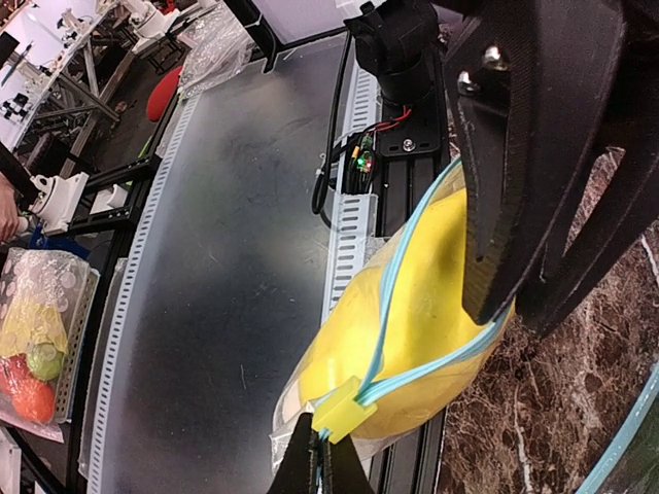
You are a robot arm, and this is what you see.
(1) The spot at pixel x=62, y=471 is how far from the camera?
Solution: The camera is 43.4 cm from the spot at pixel x=62, y=471.
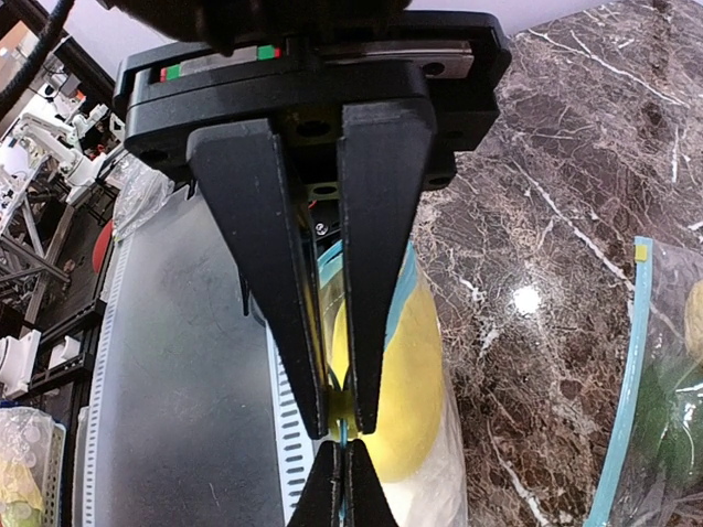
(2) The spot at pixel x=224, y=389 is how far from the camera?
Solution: The camera is 37.9 cm from the spot at pixel x=224, y=389.
